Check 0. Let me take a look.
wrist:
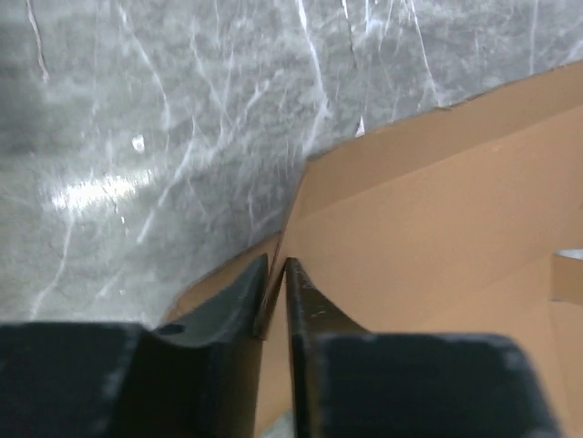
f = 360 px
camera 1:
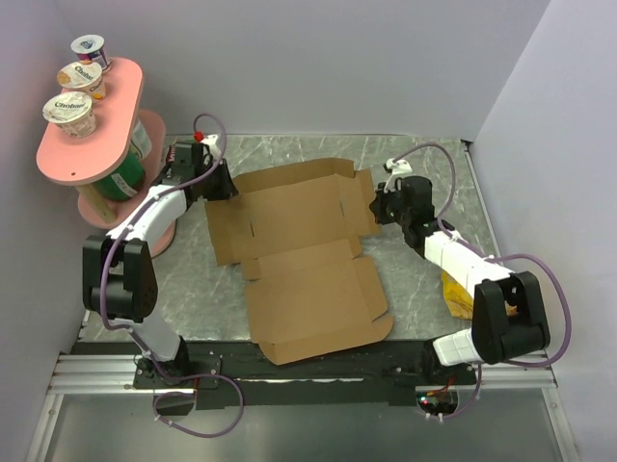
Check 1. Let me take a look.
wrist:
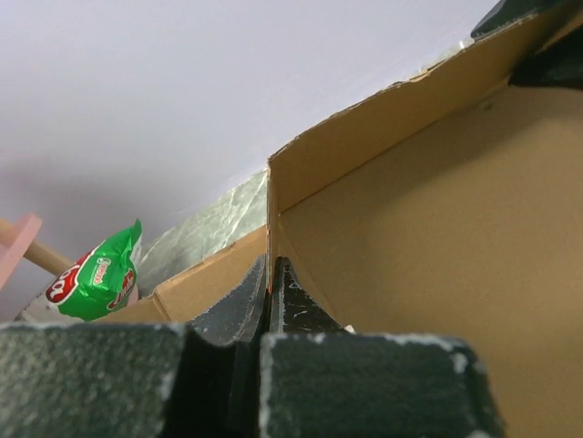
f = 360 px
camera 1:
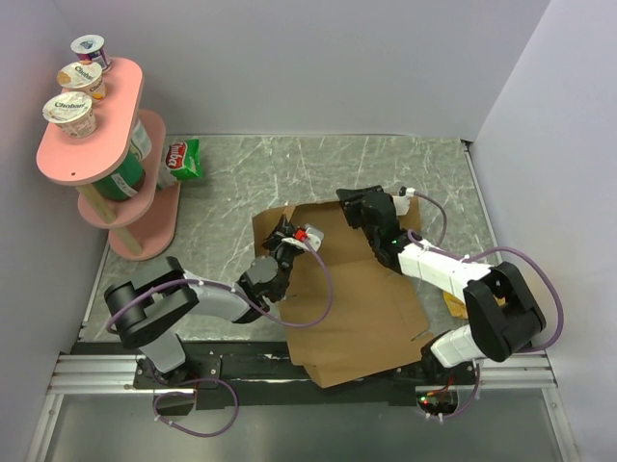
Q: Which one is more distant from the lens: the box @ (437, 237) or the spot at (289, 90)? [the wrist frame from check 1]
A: Out of the box @ (437, 237) and the spot at (289, 90), the one further from the camera is the spot at (289, 90).
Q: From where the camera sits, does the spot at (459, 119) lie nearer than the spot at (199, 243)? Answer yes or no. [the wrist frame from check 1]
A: Yes.
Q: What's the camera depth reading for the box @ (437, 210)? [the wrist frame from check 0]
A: The box @ (437, 210) sits 11.9 inches from the camera.
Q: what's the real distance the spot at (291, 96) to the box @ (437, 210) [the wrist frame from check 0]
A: The actual distance between the spot at (291, 96) and the box @ (437, 210) is close to 6.1 inches.
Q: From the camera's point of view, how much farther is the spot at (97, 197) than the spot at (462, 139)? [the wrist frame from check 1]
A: The spot at (97, 197) sits deeper in the scene than the spot at (462, 139), by 17.7 inches.
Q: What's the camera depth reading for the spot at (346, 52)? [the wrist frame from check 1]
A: The spot at (346, 52) sits 21.5 inches from the camera.
